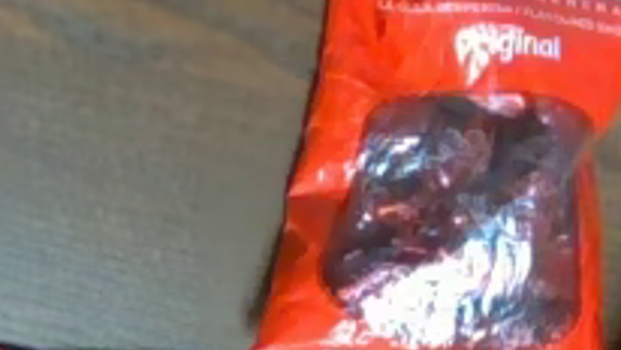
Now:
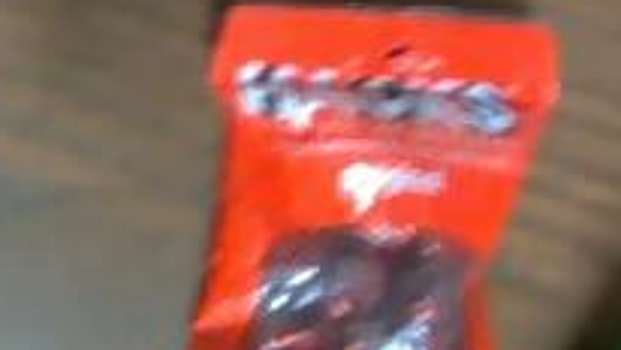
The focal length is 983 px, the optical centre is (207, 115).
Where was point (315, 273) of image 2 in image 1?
[418, 141]
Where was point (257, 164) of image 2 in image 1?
[363, 24]
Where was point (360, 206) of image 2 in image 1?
[470, 72]
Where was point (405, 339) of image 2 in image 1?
[510, 213]
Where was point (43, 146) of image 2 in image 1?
[137, 0]
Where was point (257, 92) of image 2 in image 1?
out of view
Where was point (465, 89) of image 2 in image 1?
out of view
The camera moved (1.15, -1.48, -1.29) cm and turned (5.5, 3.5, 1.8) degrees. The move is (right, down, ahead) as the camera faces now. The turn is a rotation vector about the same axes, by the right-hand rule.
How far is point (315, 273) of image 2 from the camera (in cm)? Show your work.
Match in image 1: (418, 141)
Lens distortion: small
With the camera's turn undone = (418, 141) rotated by (-5.5, -3.5, -1.8) degrees = (359, 229)
Disparity in x = 359 - 315 = 44 px
Pixels from centre = 359 - 207 = 152 px
Depth = (focal length * move right - pixels from centre * move ahead) / disparity = (983 * 1.15 - 152 * (-1.29)) / 44 = (1130.45 - (-196.08)) / 44 = 1326.53 / 44 = 30.1 cm
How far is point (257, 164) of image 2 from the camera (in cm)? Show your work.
Match in image 1: (363, 24)
Lens distortion: small
With the camera's turn undone = (363, 24) rotated by (-5.5, -3.5, -1.8) degrees = (300, 115)
Disparity in y = 115 - 164 = -49 px
Pixels from centre = 115 - 115 = 0 px
Depth = (focal length * move down - pixels from centre * move ahead) / disparity = (983 * (-1.48) - 0 * (-1.29)) / (-49) = (-1454.84 - 0) / (-49) = -1454.84 / (-49) = 29.7 cm
